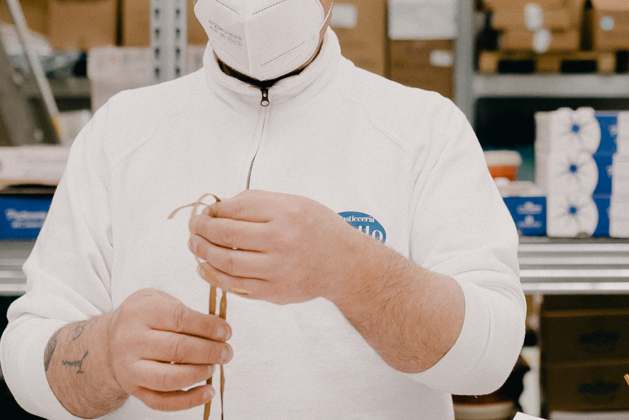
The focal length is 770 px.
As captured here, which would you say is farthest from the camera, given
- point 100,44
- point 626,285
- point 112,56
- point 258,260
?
point 100,44

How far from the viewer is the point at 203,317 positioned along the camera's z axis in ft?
2.47

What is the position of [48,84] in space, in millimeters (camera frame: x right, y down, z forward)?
(-837, -396, 2527)

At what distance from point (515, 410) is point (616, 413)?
33cm

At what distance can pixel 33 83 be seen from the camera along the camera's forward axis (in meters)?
2.27

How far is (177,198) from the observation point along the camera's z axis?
3.96 feet

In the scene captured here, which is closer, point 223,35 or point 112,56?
point 223,35

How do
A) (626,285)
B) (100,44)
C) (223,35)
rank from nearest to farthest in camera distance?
(223,35)
(626,285)
(100,44)

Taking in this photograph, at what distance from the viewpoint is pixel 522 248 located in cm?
151

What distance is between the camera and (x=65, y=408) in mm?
1030

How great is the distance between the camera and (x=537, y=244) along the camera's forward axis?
151 cm

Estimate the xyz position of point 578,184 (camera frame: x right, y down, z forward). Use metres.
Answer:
(0.54, -0.05, 1.54)

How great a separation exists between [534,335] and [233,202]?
6.58 ft

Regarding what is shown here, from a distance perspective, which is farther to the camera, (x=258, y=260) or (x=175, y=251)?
(x=175, y=251)

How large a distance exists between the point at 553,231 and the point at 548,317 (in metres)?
0.64

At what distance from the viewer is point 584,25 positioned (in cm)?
273

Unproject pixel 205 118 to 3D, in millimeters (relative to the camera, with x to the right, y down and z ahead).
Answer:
(-173, -146, 1267)

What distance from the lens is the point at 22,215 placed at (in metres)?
1.57

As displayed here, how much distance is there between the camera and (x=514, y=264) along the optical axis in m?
1.07

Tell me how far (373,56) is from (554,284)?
57.1 inches

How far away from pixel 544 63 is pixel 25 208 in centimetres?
188

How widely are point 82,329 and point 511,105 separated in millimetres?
2695

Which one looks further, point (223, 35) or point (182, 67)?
point (182, 67)
